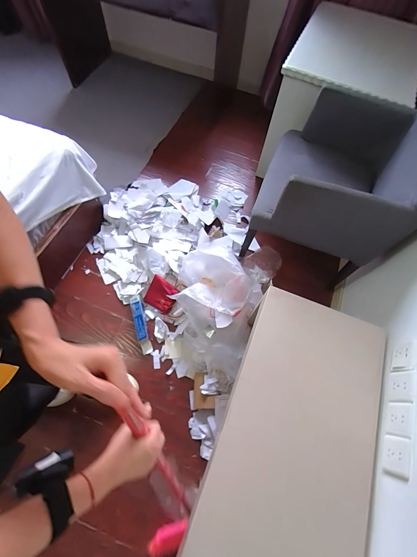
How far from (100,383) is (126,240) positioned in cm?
129.8

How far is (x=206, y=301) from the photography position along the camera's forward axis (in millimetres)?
1120

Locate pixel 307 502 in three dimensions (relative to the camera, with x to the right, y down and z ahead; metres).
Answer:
(0.317, 0.716, 0.818)

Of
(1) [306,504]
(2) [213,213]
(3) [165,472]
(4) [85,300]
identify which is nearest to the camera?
(3) [165,472]

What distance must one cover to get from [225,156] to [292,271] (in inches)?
39.51

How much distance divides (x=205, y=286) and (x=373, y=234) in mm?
697

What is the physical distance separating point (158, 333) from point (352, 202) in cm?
97.1

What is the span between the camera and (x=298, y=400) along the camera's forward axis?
0.873 metres

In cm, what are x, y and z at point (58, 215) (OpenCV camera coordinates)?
(-72.6, -30.5, 126.1)

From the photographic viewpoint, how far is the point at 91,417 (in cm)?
110.8

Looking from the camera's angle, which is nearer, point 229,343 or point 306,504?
point 306,504

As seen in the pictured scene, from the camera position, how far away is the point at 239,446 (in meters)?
0.934

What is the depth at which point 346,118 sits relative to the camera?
1.175m

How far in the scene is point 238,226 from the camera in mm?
1610

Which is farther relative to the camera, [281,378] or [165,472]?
[281,378]

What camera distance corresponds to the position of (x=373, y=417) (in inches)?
30.62

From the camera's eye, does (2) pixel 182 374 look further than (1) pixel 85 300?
No

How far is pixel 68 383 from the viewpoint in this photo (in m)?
0.283

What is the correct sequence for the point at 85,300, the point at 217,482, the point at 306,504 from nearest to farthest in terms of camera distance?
the point at 306,504 → the point at 217,482 → the point at 85,300

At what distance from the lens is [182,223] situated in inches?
60.85

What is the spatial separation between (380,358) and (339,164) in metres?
0.903

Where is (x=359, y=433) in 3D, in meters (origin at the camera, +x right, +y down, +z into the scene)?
(0.459, 0.471, 0.780)

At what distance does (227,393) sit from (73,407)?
0.669 metres
